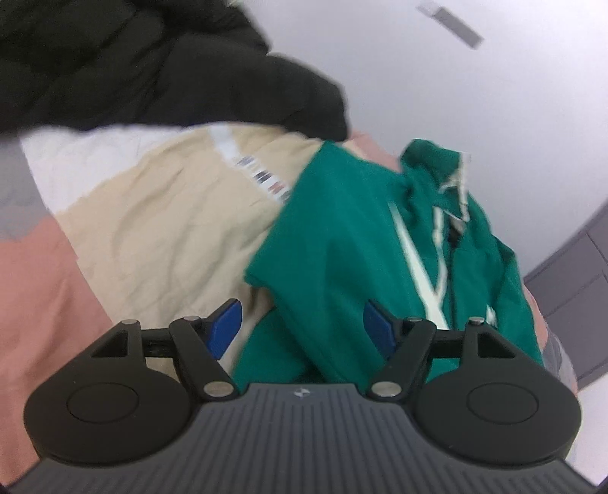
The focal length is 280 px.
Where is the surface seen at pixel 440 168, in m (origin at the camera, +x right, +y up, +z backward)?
(0.293, 0.147, -0.534)

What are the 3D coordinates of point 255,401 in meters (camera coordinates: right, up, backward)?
(-0.011, -0.038, -0.056)

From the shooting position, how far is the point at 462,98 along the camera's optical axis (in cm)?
117.8

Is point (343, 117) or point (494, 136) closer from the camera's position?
point (343, 117)

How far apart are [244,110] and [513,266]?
52.4 centimetres

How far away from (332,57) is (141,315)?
1.634 m

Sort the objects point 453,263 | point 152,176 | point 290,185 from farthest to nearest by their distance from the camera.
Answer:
point 453,263
point 290,185
point 152,176

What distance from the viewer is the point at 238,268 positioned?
0.224m

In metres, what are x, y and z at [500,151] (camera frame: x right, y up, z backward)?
(1.087, 0.475, -1.209)

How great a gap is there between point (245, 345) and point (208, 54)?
34.5 cm

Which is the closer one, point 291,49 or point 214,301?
point 214,301

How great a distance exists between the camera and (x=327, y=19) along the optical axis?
1.227 meters

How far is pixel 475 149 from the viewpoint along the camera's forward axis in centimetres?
127.7

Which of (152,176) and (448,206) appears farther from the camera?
(448,206)

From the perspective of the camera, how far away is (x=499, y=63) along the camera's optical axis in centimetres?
97.5

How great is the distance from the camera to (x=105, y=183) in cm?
19.8

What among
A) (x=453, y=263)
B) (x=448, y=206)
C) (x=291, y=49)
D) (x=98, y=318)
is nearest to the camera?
(x=98, y=318)

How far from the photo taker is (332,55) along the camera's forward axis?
1345 millimetres

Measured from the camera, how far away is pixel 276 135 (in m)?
0.388

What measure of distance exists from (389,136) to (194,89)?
4.556 ft

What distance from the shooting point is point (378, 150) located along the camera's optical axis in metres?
0.580

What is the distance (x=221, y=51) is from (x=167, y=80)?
88 millimetres

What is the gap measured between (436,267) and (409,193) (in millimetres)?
160
